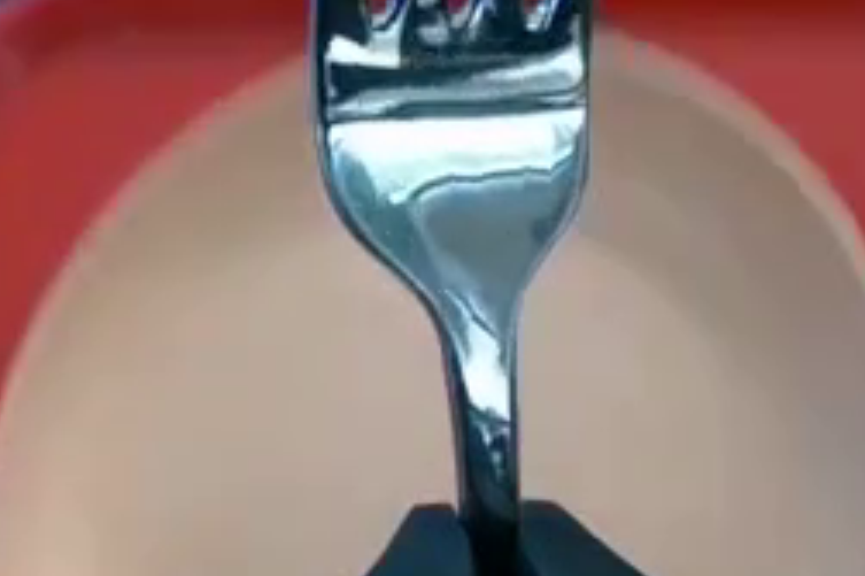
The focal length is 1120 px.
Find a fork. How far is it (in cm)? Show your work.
Location: (446, 84)
Endpoints: (321, 146), (584, 177)
Size in pixels = sqrt((584 - 321)**2 + (177 - 146)**2) = 265 px
Real size ~ 2.5 cm
Distance from the camera = focal length * real size / size in pixels = 1120 * 2.5 / 265 = 10.6 cm
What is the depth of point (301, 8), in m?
0.384
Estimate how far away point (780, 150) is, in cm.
26.8
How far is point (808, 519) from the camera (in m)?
0.257
